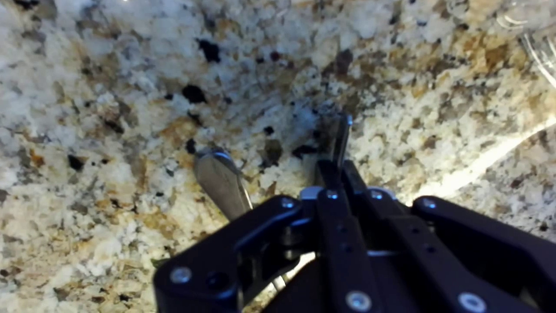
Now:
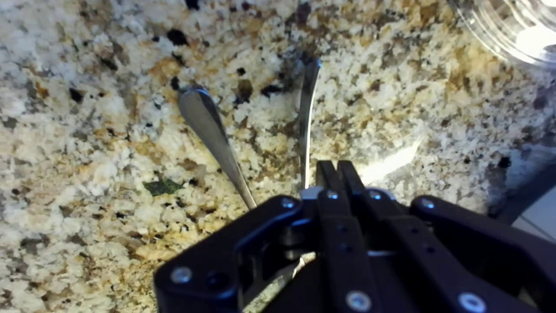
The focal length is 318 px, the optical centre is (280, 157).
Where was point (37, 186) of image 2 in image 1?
[28, 266]
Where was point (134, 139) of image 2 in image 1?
[141, 210]
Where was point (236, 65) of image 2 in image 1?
[263, 123]
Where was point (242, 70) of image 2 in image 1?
[270, 129]
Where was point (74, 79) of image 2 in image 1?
[73, 144]
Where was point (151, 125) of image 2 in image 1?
[162, 194]
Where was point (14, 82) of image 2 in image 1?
[5, 150]
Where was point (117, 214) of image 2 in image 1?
[121, 297]
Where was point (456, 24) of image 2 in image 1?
[530, 68]
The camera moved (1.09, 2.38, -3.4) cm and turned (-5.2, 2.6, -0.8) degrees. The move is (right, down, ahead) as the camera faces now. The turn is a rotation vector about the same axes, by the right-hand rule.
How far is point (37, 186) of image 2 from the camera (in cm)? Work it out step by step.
Same point in image 1: (28, 266)
Lens distortion: small
Without the rotation = (28, 266) rotated by (5.2, -2.6, 0.8) degrees = (9, 234)
Disparity in y = 234 - 186 = 48 px
Pixels from centre = 234 - 157 = 77 px
Depth = (focal length * move down - pixels from centre * move ahead) / disparity = (318 * 2.38 - 77 * (-3.4)) / 48 = (756.84 - (-261.8)) / 48 = 1018.64 / 48 = 21.2 cm
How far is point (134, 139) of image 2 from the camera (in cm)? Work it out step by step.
Same point in image 1: (141, 210)
Lens distortion: small
Without the rotation = (141, 210) rotated by (5.2, -2.6, 0.8) degrees = (125, 179)
Disparity in y = 179 - 139 = 40 px
Pixels from centre = 179 - 157 = 22 px
Depth = (focal length * move down - pixels from centre * move ahead) / disparity = (318 * 2.38 - 22 * (-3.4)) / 40 = (756.84 - (-74.8)) / 40 = 831.64 / 40 = 20.8 cm
